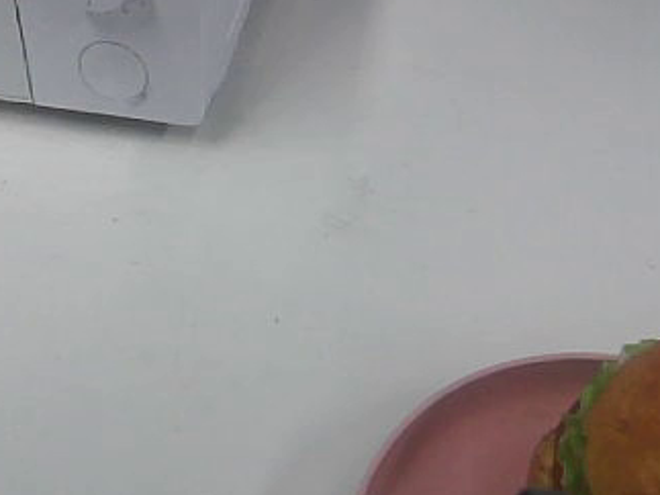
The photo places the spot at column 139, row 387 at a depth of 42.7 centimetres.
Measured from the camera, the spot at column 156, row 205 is 50.8 centimetres away.
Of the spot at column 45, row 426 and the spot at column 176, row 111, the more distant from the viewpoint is the spot at column 176, row 111.
